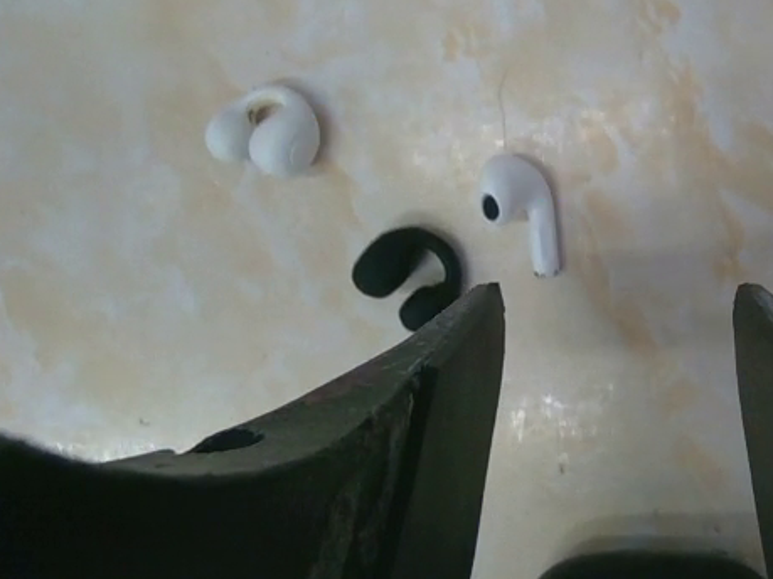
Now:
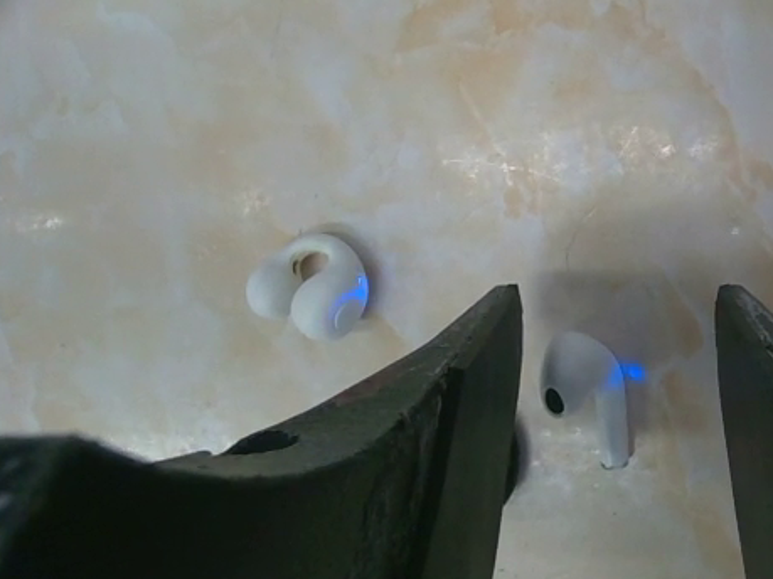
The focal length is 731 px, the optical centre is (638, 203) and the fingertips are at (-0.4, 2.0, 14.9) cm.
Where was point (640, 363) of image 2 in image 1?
[566, 181]
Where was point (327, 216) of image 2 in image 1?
[279, 71]
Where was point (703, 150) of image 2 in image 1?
out of view
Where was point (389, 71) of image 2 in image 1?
out of view
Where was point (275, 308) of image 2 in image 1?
[233, 151]
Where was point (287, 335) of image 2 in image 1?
[244, 185]
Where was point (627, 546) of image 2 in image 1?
[560, 345]
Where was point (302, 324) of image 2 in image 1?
[260, 160]
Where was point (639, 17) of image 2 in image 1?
out of view
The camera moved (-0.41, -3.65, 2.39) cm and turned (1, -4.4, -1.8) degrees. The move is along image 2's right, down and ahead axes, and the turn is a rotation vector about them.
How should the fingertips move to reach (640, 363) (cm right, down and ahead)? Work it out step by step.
Same point in image 1: (566, 181)
Lens distortion: small
Without the rotation = (566, 181) rotated by (-1, 4.4, 1.8) degrees = (623, 192)
Shift in y = 192 - 363 = -171 px
Pixels from centre = 192 - 203 = -11 px
Depth = (focal length * move down - pixels from centre * move ahead) / shift = (731 * (-3.65) - (-11) * 2.39) / (-171) = (-2668.15 - (-26.29)) / (-171) = -2641.86 / (-171) = 15.4 cm
Right of the camera = (x - centre x) * depth / focal length = (640 - 638) * 15.4 / 731 = 0.0 cm
Down from the camera = (y - centre y) * depth / focal length = (363 - 203) * 15.4 / 731 = 3.4 cm
Offset = (right, down, depth) - fingertips = (0.0, 3.4, 15.4) - (-0.4, 2.0, 14.9) = (0.4, 1.4, 0.5) cm
Between the fingers? maybe
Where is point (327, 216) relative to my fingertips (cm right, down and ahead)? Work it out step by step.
Same point in image 1: (279, 71)
Lens distortion: small
Without the rotation = (279, 71) rotated by (-1, 4.4, 1.8) degrees = (351, 78)
Shift in y = 78 - 216 = -138 px
Pixels from centre = 78 - 203 = -125 px
Depth = (focal length * move down - pixels from centre * move ahead) / shift = (731 * (-3.65) - (-125) * 2.39) / (-138) = (-2668.15 - (-298.75)) / (-138) = -2369.4 / (-138) = 17.2 cm
Right of the camera = (x - centre x) * depth / focal length = (327 - 638) * 17.2 / 731 = -7.3 cm
Down from the camera = (y - centre y) * depth / focal length = (216 - 203) * 17.2 / 731 = 0.3 cm
Offset = (right, down, depth) - fingertips = (-7.3, 0.3, 17.2) - (-0.4, 2.0, 14.9) = (-6.9, -1.7, 2.3) cm
Between the fingers? no
